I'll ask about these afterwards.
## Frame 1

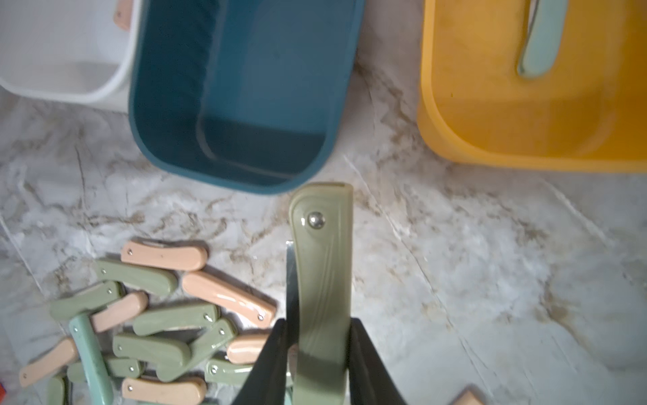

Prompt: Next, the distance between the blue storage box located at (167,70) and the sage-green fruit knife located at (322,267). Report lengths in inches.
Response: 8.2 in

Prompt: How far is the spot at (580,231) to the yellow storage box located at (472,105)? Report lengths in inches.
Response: 4.9 in

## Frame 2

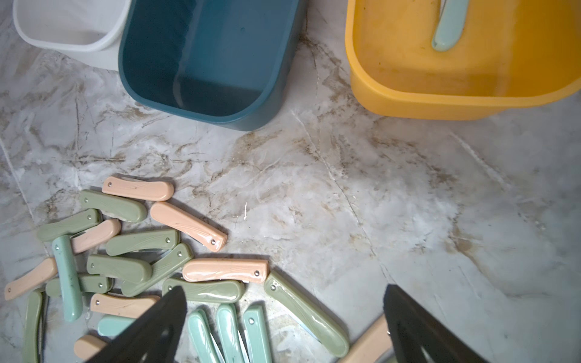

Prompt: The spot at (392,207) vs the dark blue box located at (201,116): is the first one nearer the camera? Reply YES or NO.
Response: NO

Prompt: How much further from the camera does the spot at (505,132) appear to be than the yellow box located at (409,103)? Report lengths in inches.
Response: 1.6 in

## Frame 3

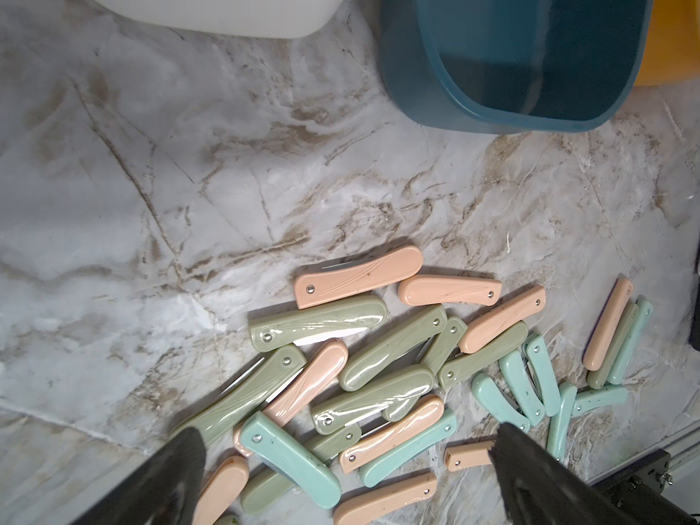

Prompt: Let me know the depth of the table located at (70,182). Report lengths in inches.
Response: 6.0 in

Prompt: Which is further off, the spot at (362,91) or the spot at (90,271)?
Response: the spot at (362,91)

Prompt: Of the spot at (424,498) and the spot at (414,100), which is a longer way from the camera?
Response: the spot at (424,498)

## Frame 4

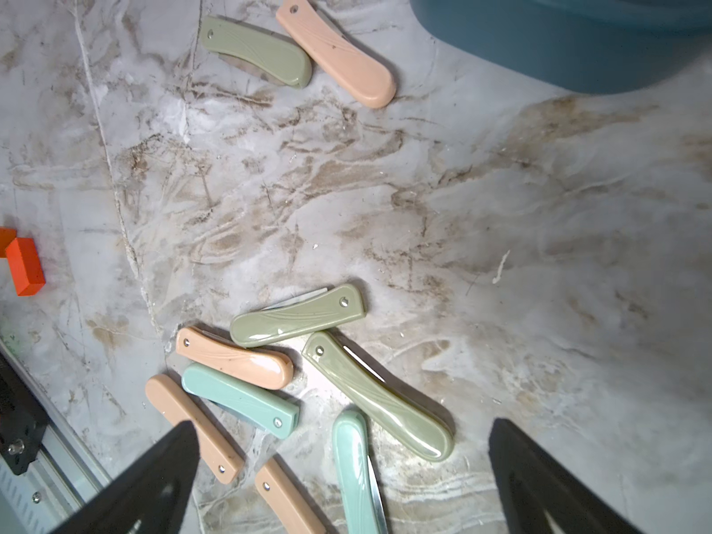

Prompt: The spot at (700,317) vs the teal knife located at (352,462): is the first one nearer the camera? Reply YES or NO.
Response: YES

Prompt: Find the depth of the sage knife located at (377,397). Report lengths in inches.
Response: 6.8 in

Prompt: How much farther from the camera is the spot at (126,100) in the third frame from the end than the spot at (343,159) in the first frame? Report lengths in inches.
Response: 2.5 in

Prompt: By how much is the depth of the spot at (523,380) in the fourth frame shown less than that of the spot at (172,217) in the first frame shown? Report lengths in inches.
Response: 3.3 in

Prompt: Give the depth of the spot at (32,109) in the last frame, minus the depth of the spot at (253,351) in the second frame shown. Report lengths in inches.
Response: 3.4 in

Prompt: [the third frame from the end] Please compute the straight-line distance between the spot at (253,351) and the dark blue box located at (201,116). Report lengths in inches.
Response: 8.8 in

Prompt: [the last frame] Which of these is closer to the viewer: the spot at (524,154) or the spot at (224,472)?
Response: the spot at (524,154)

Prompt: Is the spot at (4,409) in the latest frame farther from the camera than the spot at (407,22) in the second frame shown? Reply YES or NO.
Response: YES

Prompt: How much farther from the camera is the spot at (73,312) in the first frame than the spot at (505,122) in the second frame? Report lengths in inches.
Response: 2.6 in

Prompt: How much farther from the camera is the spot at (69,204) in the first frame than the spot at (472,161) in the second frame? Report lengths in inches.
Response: 3.0 in

